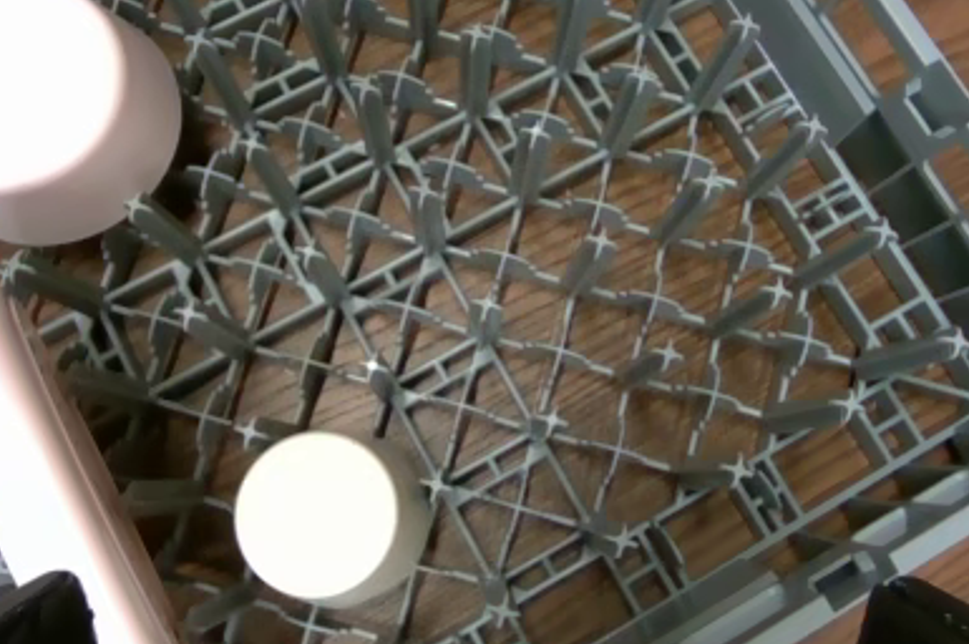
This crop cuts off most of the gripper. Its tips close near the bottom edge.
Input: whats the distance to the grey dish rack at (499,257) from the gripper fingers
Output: The gap is 0.318 meters.
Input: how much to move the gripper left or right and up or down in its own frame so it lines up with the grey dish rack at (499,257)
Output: Move 0.008 meters to the right and 0.067 meters down.
